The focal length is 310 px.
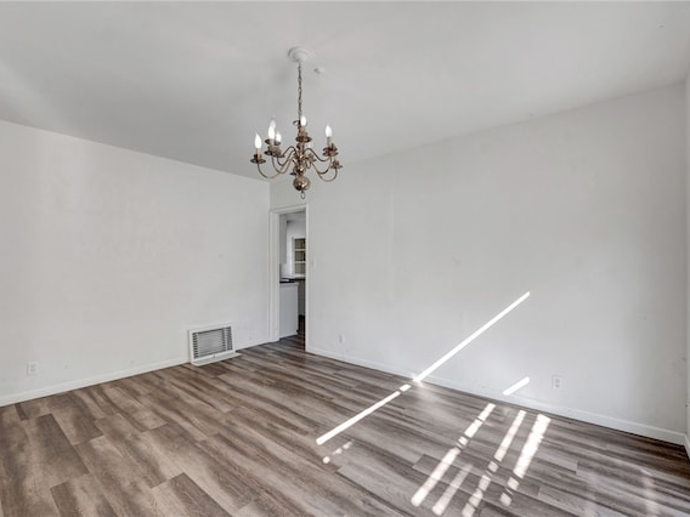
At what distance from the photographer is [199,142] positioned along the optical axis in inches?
140

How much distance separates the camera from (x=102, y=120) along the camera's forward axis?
304 cm

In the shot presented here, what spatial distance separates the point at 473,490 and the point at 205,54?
10.5 feet

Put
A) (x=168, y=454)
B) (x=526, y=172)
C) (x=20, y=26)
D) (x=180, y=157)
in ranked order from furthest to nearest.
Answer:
(x=180, y=157)
(x=526, y=172)
(x=168, y=454)
(x=20, y=26)

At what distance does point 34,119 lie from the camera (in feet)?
10.0

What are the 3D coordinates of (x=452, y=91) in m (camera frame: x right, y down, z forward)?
(0.85, -1.31, 2.43)

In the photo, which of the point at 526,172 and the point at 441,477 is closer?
the point at 441,477

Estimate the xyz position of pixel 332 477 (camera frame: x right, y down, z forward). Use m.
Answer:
(-0.08, 1.39, 1.99)

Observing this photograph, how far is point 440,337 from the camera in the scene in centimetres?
341

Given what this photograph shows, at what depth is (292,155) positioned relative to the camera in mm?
2136

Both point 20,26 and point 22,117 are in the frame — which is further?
point 22,117

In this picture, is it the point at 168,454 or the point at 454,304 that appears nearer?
the point at 168,454

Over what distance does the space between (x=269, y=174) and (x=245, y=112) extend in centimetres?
215

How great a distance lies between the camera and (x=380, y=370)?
392cm

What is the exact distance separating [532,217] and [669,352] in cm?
140

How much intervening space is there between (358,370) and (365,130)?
112 inches

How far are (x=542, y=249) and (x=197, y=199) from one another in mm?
4292

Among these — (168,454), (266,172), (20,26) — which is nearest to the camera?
(20,26)

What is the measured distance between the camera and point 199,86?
242cm

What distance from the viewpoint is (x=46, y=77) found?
233 cm

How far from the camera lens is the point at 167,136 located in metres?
3.40

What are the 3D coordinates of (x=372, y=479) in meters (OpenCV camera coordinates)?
(0.18, 1.40, 1.97)

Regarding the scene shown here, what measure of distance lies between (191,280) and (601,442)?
4.71 meters
